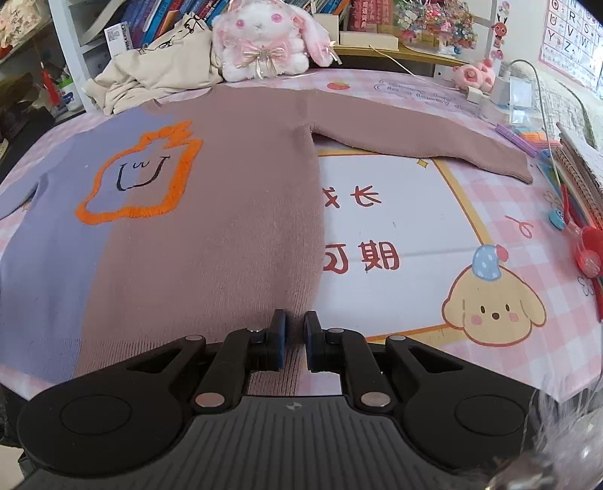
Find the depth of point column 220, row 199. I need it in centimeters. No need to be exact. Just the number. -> 23
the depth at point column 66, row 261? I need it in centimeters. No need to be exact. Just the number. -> 20
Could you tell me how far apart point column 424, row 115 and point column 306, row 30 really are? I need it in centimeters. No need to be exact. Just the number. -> 25
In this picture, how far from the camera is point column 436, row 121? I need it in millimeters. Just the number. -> 306
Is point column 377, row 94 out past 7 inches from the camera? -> yes
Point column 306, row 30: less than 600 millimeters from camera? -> yes
